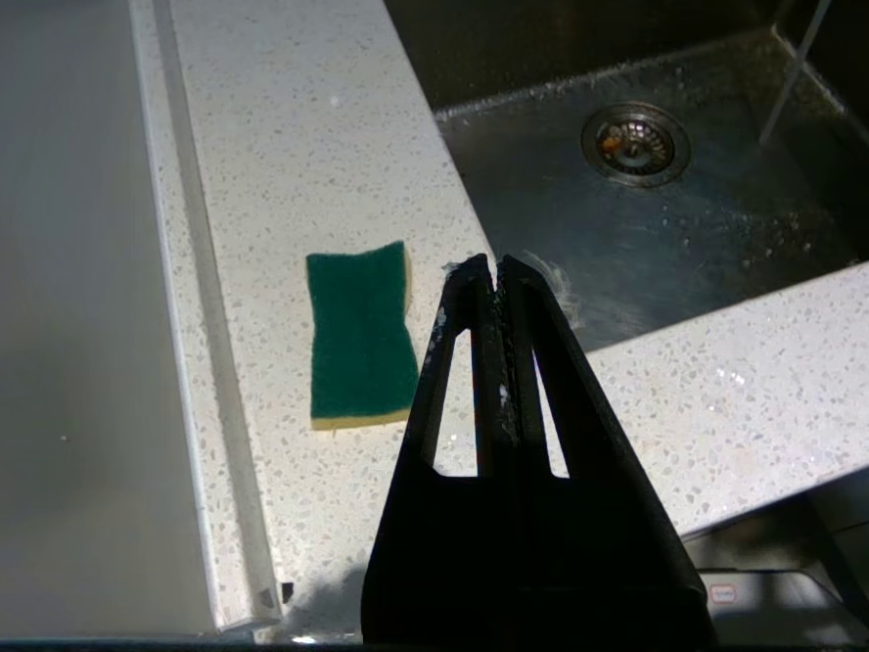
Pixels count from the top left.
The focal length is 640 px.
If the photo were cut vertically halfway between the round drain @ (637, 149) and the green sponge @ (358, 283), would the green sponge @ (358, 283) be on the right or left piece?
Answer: Left
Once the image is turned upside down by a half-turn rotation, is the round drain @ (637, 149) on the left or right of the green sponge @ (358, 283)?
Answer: Left
